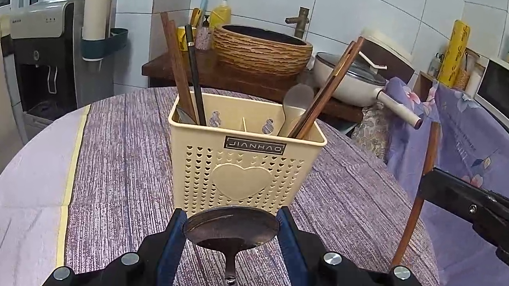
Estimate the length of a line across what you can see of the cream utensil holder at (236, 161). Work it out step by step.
True size ≈ 13.6 cm
Edges: (171, 155), (319, 151)
Size in the image = √((319 - 171)² + (155 - 151)²) = 148 px
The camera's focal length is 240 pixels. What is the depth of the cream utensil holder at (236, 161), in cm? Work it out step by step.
Depth = focal length · true size / size in the image = 240 · 13.6 / 148 = 22.1 cm
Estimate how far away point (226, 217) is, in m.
0.11
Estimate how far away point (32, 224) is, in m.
0.23
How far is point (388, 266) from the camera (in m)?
0.27
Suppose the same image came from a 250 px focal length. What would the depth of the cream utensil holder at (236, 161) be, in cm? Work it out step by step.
Depth = focal length · true size / size in the image = 250 · 13.6 / 148 = 23.0 cm
